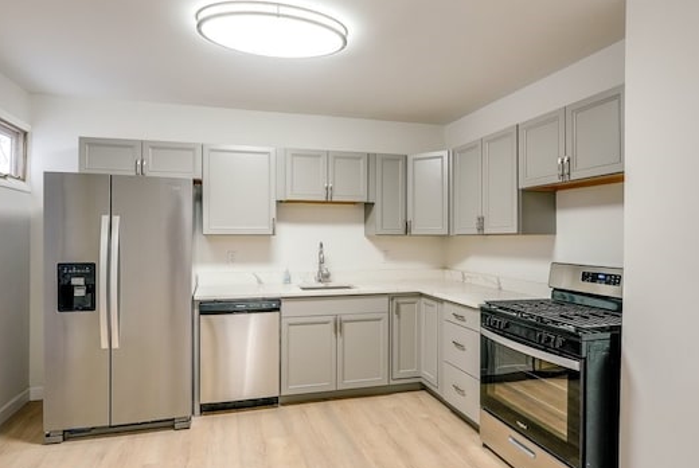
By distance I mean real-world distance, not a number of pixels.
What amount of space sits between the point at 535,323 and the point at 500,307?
33 cm

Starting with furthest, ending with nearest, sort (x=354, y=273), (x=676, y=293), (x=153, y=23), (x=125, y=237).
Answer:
(x=354, y=273) > (x=125, y=237) > (x=153, y=23) > (x=676, y=293)

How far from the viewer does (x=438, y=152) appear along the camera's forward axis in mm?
3858

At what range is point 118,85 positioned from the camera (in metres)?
3.18

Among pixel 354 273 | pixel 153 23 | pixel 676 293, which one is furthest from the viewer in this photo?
pixel 354 273

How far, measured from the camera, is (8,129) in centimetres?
312

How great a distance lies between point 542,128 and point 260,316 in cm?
242

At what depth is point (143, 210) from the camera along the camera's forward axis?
2.83 m

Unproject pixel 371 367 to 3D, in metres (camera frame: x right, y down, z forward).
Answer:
(0.18, 1.13, 3.54)

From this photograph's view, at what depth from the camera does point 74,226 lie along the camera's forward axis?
2698mm

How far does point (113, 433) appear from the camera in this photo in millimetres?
2818

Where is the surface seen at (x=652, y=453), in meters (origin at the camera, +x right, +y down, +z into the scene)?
(1.32, 0.96, 1.87)

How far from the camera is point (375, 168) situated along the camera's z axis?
13.0ft

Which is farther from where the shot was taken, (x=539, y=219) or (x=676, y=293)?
(x=539, y=219)

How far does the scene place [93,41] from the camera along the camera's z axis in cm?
244

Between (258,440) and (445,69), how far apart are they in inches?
112

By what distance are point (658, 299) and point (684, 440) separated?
567mm

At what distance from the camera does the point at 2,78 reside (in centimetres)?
294

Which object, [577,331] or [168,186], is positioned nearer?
[577,331]

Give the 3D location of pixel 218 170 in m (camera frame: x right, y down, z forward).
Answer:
(-1.11, -0.54, 3.50)

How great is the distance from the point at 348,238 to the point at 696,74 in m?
2.91

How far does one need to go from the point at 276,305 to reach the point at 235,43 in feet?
6.27

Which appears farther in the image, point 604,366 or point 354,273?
point 354,273
